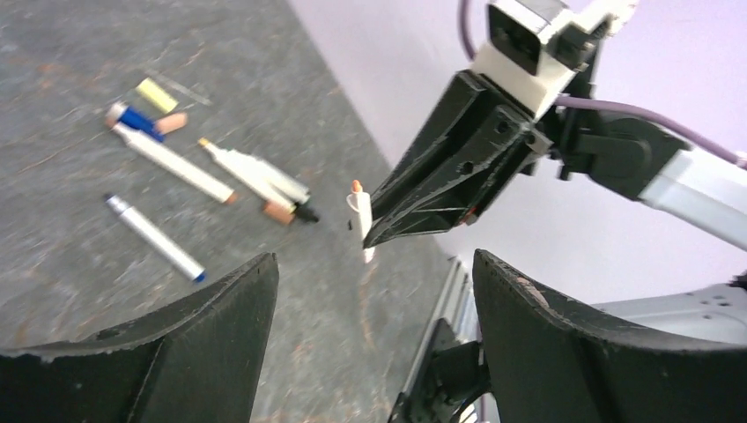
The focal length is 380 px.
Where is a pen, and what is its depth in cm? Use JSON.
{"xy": [136, 220], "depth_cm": 26.3}
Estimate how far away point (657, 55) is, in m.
0.562
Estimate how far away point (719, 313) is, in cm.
35.2
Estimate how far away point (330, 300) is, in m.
0.400
